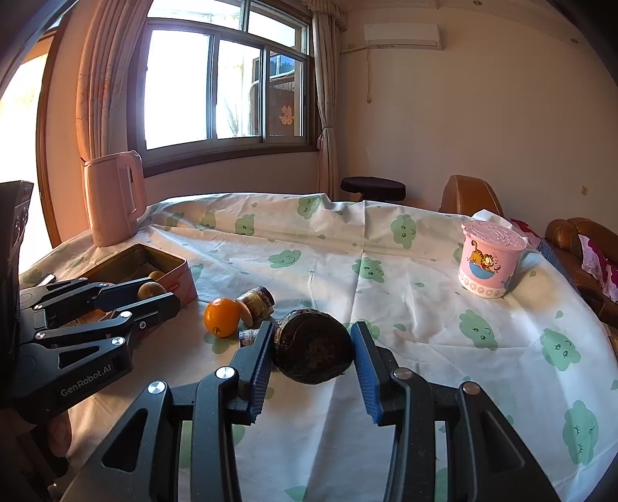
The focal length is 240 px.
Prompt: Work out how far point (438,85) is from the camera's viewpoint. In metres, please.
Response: ~1.521 m

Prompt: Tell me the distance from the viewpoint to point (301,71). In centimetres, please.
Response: ~174.0 cm

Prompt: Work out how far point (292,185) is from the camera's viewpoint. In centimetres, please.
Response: ~205.0 cm

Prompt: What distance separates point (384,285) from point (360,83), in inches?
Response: ~101.0 in

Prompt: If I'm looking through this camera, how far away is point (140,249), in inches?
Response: ~11.8 in

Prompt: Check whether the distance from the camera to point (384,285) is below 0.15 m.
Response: no

